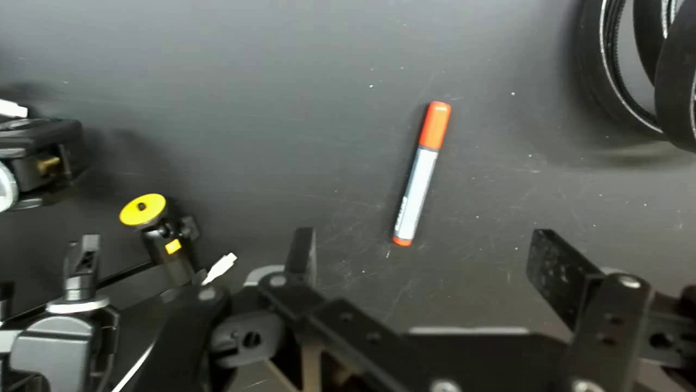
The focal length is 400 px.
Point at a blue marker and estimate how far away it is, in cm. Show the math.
Location: (420, 177)
Opposite edges: (400, 245), (441, 102)
Apparent size = √((441 − 400)² + (245 − 102)²) = 149 px
Real size ≈ 13.2 cm
Depth = focal length × real size / apparent size = 400 × 13.2 / 149 = 35.4 cm
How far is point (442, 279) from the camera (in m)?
0.40
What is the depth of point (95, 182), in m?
0.34
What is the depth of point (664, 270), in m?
0.42
